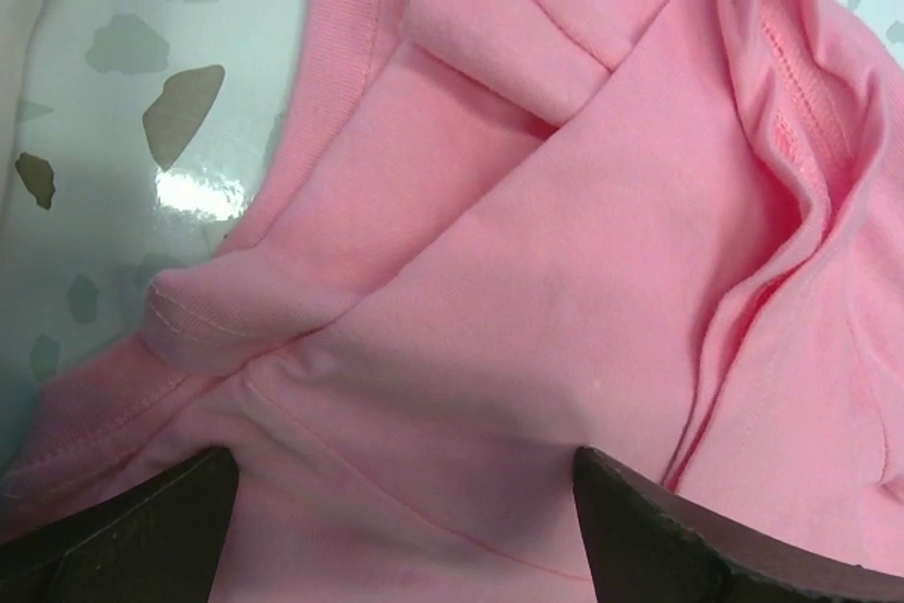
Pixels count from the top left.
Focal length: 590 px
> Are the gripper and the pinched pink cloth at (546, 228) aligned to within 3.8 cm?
no
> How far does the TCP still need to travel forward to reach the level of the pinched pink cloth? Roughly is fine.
4 cm
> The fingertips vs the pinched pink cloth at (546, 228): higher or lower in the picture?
lower
